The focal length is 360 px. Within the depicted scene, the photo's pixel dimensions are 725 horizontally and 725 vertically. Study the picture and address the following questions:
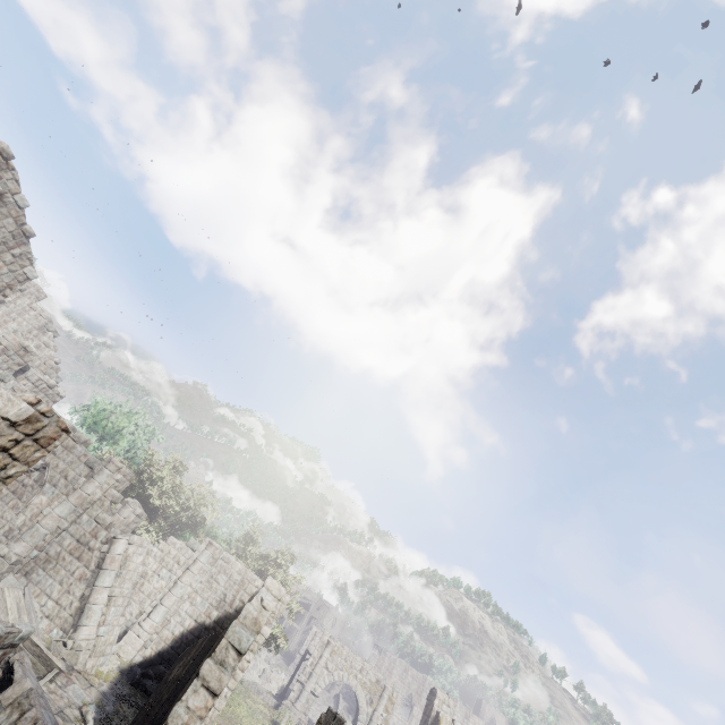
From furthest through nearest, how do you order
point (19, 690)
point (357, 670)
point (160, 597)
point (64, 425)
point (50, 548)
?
point (357, 670)
point (160, 597)
point (50, 548)
point (19, 690)
point (64, 425)

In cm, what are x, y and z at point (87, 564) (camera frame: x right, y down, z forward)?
(-1200, 883, 1584)

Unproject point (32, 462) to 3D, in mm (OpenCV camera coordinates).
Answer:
(-5334, 1619, 5855)

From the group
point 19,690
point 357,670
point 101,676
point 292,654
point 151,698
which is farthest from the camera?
point 292,654

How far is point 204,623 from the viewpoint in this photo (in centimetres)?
1934

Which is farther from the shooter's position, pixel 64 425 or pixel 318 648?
pixel 318 648

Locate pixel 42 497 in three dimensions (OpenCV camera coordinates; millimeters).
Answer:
(-14870, 6290, 16844)

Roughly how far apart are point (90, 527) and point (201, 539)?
12784mm

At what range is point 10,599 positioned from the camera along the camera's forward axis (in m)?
12.5

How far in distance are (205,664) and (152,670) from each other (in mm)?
11247

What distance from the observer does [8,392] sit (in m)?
5.23

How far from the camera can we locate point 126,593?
15.9m

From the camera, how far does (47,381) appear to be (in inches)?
925

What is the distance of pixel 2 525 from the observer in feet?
52.6

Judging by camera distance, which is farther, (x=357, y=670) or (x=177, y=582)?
(x=357, y=670)

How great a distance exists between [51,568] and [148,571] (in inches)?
220

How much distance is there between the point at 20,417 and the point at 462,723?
237 ft

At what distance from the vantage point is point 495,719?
7506cm

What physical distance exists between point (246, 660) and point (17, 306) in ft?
97.9

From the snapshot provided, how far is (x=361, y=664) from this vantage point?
3073 centimetres

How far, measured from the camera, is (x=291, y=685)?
164ft

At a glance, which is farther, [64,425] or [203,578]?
[203,578]

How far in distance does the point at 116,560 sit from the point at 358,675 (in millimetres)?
25020
